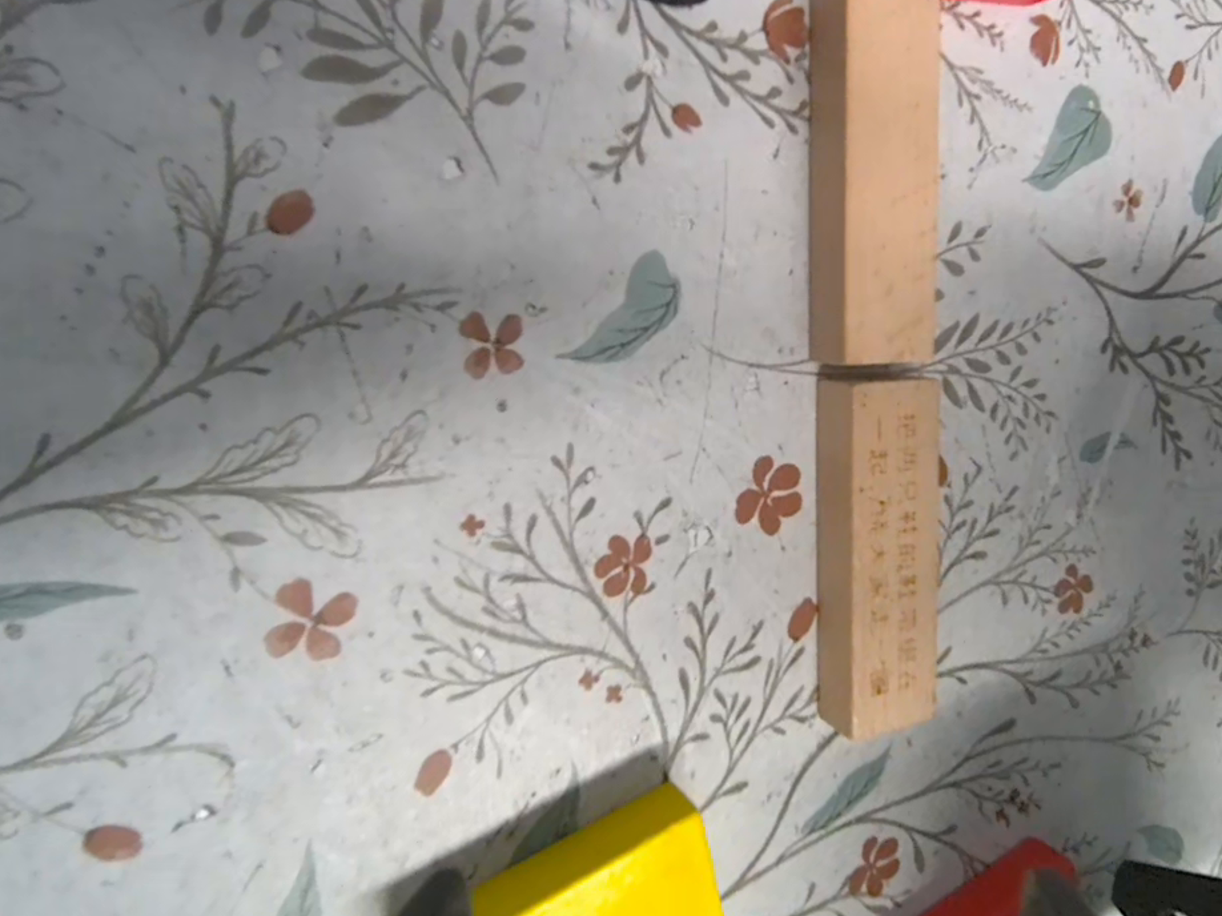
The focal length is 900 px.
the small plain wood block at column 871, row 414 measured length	2.9 inches
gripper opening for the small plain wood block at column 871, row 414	1.1 inches
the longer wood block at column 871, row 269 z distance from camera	7.4 inches
